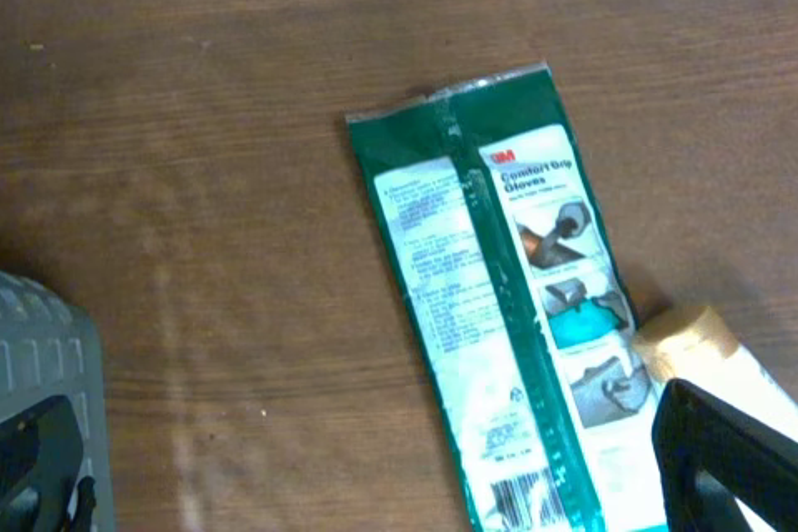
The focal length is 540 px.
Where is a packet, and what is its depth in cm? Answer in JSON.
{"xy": [487, 213], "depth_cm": 33.9}
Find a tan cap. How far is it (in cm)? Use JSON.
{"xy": [682, 341], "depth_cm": 29.4}
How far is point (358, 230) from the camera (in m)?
0.359
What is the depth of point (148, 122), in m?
0.381
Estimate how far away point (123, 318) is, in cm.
36.2
